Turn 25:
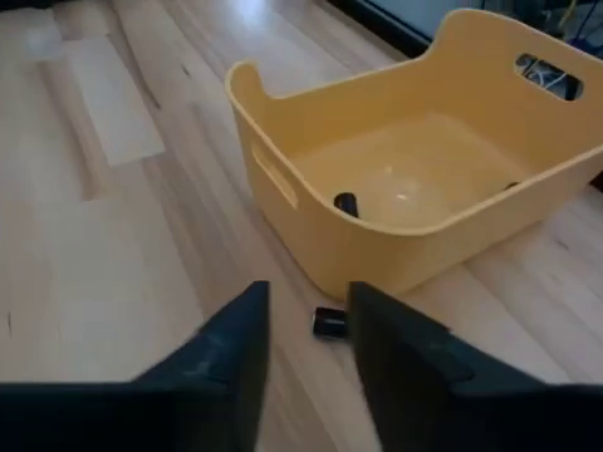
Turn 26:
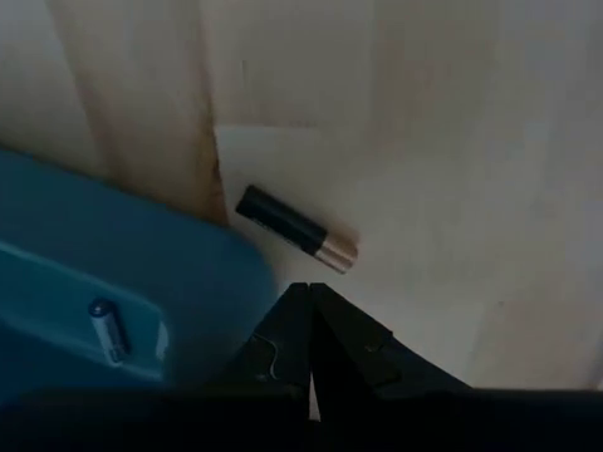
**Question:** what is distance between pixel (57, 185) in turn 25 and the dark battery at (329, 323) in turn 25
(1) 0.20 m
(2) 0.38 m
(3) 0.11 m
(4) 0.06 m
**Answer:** (1)

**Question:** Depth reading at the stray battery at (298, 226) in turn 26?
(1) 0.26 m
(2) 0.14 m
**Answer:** (2)

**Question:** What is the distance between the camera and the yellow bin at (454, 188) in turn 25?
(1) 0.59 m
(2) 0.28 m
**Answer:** (2)

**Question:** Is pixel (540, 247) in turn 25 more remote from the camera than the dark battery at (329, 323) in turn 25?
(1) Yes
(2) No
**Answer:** (1)

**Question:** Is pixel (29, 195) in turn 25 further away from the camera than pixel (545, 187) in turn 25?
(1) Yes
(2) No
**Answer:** (1)

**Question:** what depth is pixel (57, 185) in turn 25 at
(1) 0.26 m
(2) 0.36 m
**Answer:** (1)

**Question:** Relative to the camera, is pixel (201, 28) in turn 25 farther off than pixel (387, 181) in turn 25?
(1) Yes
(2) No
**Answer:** (1)

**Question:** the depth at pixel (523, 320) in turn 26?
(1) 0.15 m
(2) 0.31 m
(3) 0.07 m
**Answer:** (1)

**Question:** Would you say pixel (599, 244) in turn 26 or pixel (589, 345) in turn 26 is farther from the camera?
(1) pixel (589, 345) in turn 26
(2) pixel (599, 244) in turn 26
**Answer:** (1)

